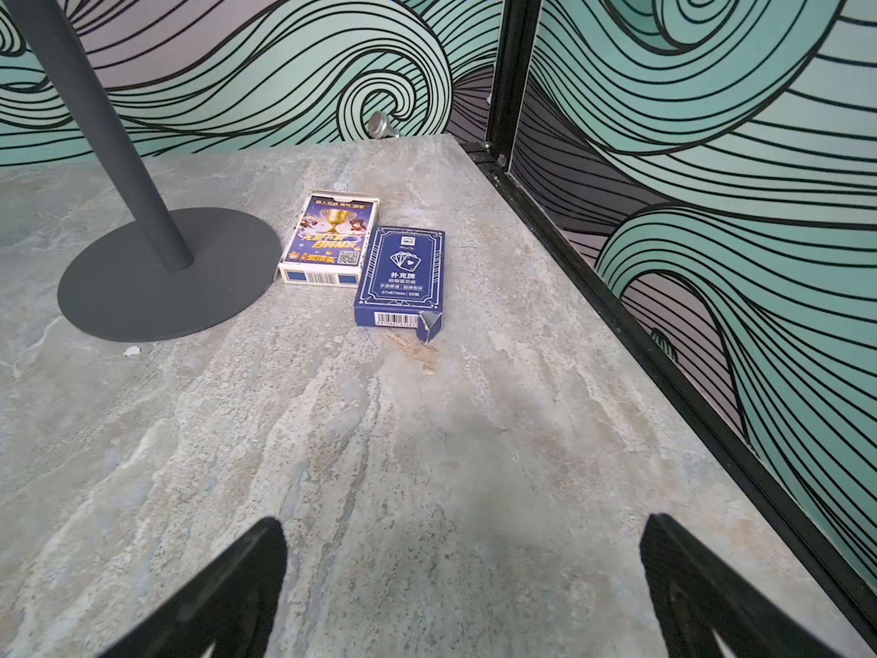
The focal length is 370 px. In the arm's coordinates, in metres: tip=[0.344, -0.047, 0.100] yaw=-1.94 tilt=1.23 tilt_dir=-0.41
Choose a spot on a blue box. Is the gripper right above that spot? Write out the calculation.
Blue box: at (400, 286)
Where the gripper would land: (432, 607)
Error right in the image ≈ -0.034 m
Error up in the image ≈ 0.178 m
Image right, in the arm's axes = (cos(yaw), sin(yaw)) = (cos(-1.94), sin(-1.94)) = (-0.361, -0.933)
Image up, in the arm's axes = (-sin(yaw), cos(yaw)) = (0.933, -0.361)
Move = error right × image right + error up × image up = -0.034 × (-0.361, -0.933) + 0.178 × (0.933, -0.361) = (0.178, -0.033) m
Target = tip + move = (0.344, -0.047) + (0.178, -0.033) = (0.522, -0.080) m
Distance to move = √(0.178² + (-0.033)²) = 0.181 m
Lined up (within 0.02 m)? 0.181 ≥ 0.02, so no
